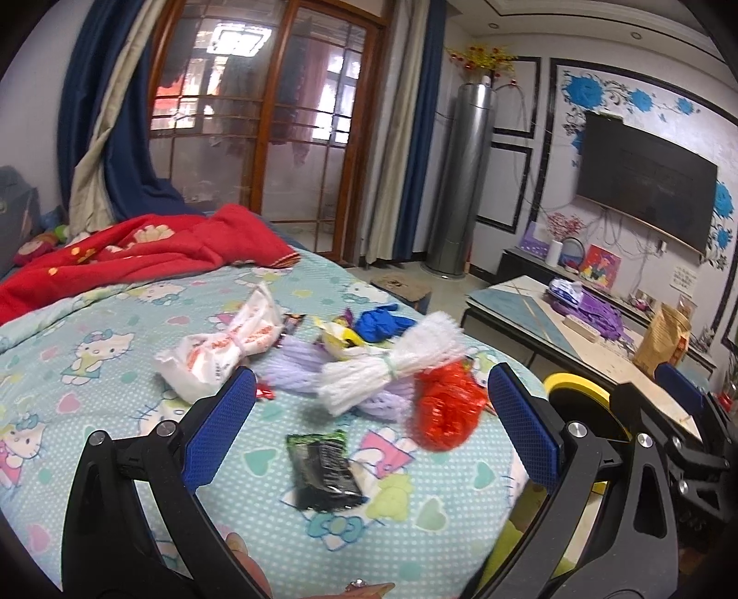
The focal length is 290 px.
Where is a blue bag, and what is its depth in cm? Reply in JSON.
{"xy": [381, 323], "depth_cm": 38.6}
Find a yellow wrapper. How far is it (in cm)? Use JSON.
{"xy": [339, 339], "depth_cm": 27.9}
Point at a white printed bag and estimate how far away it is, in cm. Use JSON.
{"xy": [226, 348], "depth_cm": 24.5}
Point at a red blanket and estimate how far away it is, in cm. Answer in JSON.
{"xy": [139, 249], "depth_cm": 41.2}
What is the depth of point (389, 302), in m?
0.51
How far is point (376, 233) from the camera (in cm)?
218.6
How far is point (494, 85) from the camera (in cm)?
198.8
